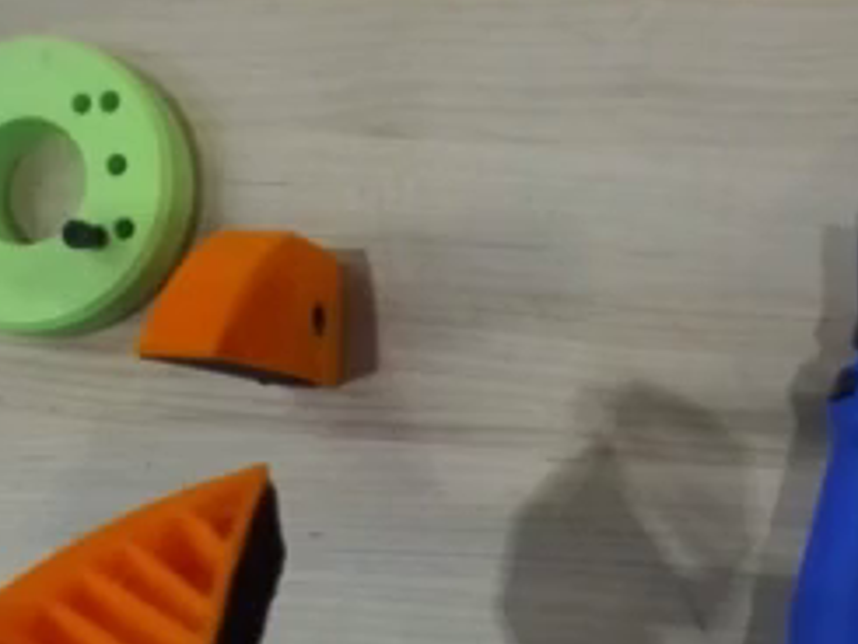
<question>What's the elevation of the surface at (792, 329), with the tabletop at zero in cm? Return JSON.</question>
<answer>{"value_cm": 0.0}</answer>
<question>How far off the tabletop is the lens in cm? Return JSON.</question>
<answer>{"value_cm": 36.9}</answer>
